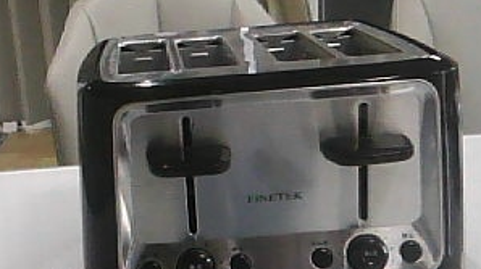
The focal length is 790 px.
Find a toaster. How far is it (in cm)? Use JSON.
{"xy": [286, 153], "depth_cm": 51.5}
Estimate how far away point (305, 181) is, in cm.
52.1
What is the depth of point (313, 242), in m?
0.530
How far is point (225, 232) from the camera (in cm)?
52.8
